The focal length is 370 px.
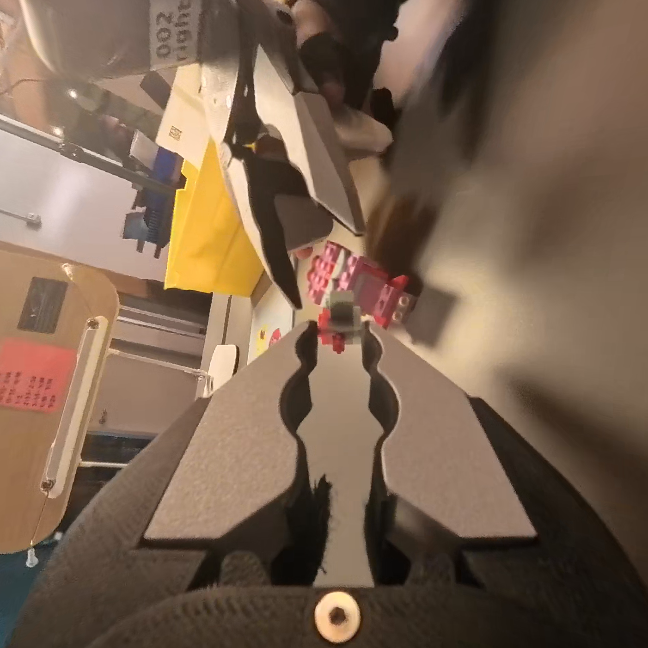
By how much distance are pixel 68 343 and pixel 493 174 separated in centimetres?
50.5

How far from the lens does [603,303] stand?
111 millimetres

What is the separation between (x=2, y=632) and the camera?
3410mm

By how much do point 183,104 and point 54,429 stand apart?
392mm

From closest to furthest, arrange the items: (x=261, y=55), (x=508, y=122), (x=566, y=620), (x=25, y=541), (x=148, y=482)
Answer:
(x=566, y=620) → (x=148, y=482) → (x=508, y=122) → (x=261, y=55) → (x=25, y=541)

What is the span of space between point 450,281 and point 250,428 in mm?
125

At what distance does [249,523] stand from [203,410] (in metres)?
0.035

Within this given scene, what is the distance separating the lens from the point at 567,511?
0.062 meters

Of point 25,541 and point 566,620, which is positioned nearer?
point 566,620

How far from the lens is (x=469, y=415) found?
0.086 metres

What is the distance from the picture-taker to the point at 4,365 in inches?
17.94

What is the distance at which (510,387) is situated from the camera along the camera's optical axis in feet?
0.424

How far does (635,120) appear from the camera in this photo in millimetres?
120

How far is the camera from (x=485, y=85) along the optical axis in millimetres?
192

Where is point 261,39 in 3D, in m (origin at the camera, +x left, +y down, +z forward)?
(0.028, -0.130, 0.192)

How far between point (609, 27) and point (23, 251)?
3.296 metres

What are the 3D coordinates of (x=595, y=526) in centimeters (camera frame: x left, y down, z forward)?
(-4.8, 3.6, 6.0)

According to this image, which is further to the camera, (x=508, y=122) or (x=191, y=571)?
(x=508, y=122)

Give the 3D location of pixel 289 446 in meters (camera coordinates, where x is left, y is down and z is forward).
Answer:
(0.007, 0.027, 0.079)

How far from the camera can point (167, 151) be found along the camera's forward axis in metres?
2.227

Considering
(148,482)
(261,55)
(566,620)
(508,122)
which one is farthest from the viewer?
(261,55)

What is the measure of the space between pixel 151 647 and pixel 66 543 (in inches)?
1.10

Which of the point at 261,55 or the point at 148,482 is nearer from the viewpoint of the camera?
the point at 148,482
